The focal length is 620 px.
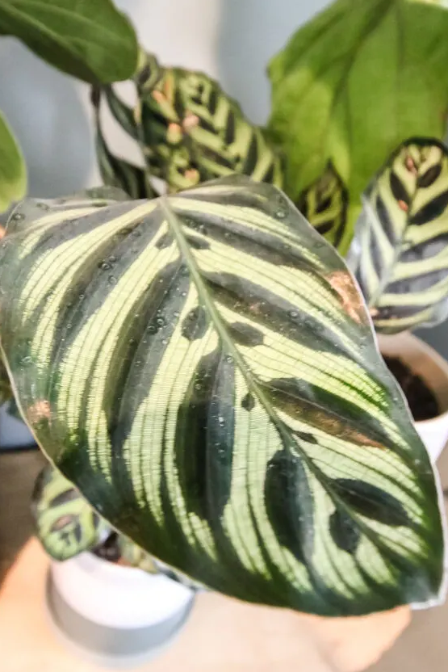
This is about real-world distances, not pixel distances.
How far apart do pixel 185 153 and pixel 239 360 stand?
226 mm

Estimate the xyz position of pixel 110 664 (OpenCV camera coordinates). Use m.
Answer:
(-0.10, 0.30, 0.57)

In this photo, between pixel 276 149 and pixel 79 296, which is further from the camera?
pixel 276 149

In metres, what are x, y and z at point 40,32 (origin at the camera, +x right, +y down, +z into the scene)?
(-0.12, -0.20, 0.40)

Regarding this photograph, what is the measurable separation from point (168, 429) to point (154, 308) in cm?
6

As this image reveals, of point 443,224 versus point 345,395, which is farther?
point 443,224

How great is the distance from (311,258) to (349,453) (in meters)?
0.10

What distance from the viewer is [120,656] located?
0.58 meters

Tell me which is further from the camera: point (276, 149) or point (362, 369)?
point (276, 149)

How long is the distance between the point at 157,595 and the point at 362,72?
1.51 feet

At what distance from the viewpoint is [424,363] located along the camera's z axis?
61 centimetres

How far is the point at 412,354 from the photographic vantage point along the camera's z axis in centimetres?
62

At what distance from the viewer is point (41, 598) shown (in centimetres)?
61

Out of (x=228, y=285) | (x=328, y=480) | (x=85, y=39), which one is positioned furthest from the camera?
(x=85, y=39)

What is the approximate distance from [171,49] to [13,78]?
0.16 metres

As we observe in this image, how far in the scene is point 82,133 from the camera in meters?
0.63

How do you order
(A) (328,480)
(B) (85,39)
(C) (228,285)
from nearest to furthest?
(A) (328,480), (C) (228,285), (B) (85,39)

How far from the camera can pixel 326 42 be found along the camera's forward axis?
49cm

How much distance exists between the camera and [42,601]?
0.61 metres

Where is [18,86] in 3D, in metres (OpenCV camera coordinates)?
(-0.20, -0.24, 0.59)

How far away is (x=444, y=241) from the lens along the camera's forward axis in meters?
0.41

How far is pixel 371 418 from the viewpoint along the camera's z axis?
248 millimetres

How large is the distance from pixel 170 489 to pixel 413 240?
0.83 ft
